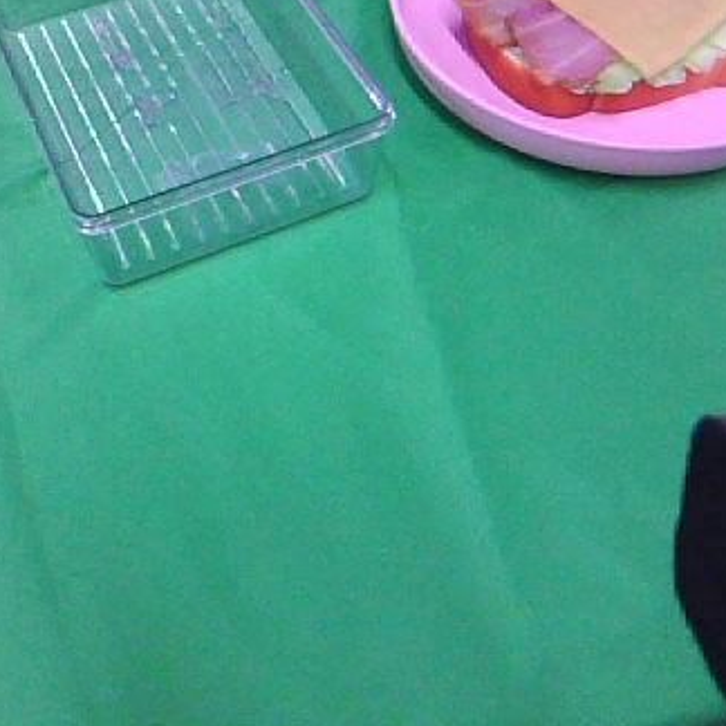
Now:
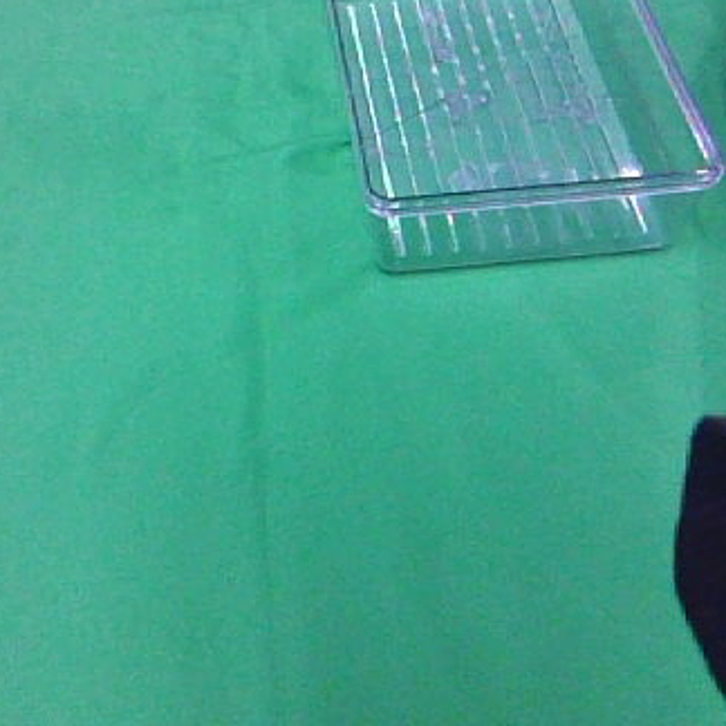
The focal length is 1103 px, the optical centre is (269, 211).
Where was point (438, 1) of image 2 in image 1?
[106, 11]
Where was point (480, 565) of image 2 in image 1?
[264, 542]
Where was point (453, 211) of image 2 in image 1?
[166, 210]
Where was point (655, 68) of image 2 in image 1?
[315, 32]
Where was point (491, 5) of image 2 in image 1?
[158, 4]
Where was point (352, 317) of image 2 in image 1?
[91, 339]
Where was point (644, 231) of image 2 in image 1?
[343, 185]
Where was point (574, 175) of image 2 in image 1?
[270, 149]
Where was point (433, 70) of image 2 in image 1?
[117, 79]
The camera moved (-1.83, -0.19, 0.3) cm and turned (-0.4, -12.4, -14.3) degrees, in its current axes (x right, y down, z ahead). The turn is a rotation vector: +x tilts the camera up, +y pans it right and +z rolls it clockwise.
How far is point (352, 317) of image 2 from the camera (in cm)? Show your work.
Same point in image 1: (91, 339)
Lens distortion: small
Corrected for the turn = (91, 339) rotated by (0.4, 12.4, 14.3) degrees = (304, 312)
Disparity in x = 304 - 352 = -48 px
Pixels from centre = 304 - 269 = 35 px
Depth = (focal length × move right - pixels from centre × move ahead) / disparity = (1103 × (-1.83) - 35 × 0.3) / (-48) = (-2018.49 - 10.5) / (-48) = -2028.99 / (-48) = 42.3 cm
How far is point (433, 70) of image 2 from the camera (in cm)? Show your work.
Same point in image 1: (117, 79)
Lens distortion: small
Corrected for the turn = (117, 79) rotated by (0.4, 12.4, 14.3) degrees = (393, 68)
Disparity in x = 393 - 433 = -40 px
Pixels from centre = 393 - 269 = 124 px
Depth = (focal length × move right - pixels from centre × move ahead) / disparity = (1103 × (-1.83) - 124 × 0.3) / (-40) = (-2018.49 - 37.2) / (-40) = -2055.69 / (-40) = 51.4 cm
